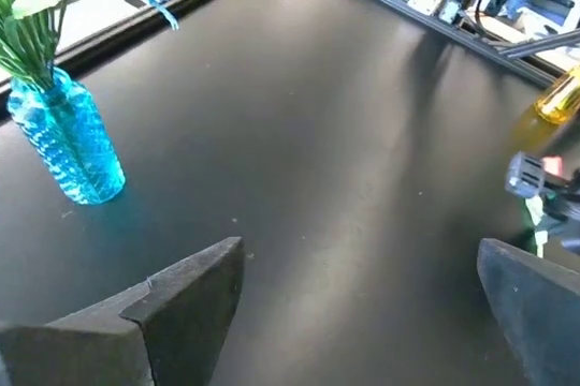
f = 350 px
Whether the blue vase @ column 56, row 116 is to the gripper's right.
no
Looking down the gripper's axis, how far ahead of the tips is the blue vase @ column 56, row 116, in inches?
6.6 in
